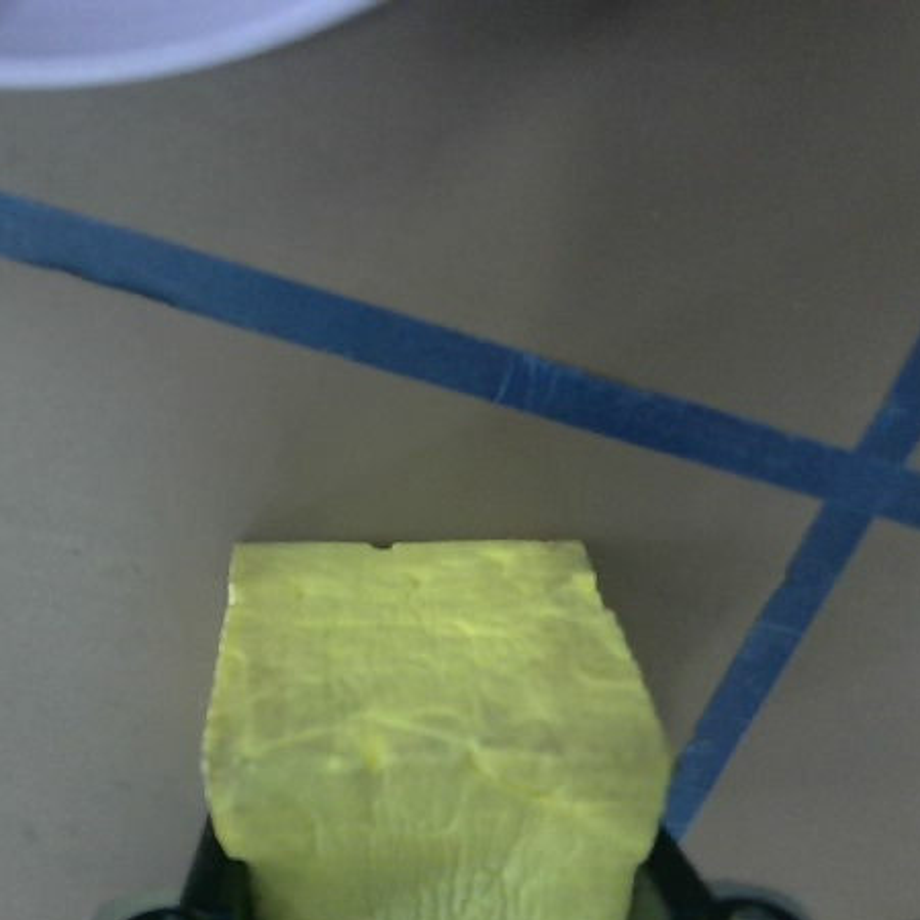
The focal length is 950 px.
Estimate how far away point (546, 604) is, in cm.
14.8
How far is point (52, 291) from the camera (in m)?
0.151
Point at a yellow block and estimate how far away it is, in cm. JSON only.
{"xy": [436, 765], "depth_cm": 11.7}
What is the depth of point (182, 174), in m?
0.144
